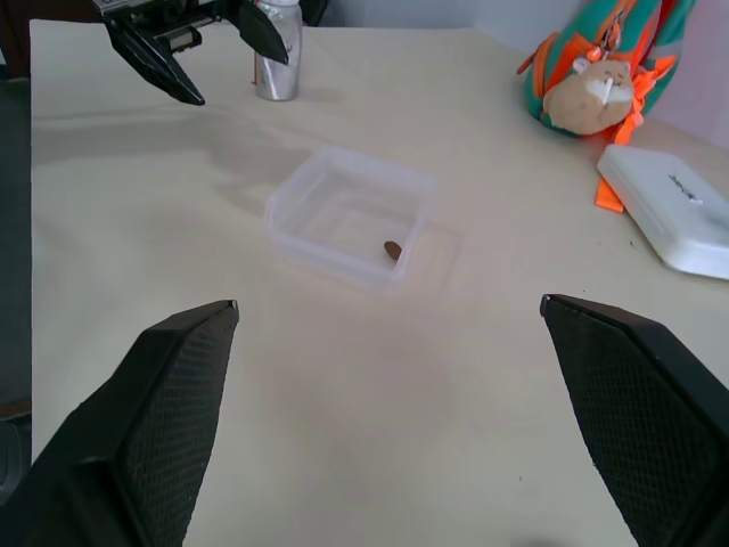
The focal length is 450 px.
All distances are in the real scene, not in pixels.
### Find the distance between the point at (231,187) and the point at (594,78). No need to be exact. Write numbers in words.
forty centimetres

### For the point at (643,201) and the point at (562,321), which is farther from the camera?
the point at (643,201)

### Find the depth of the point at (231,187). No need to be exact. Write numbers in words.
thirty-seven centimetres

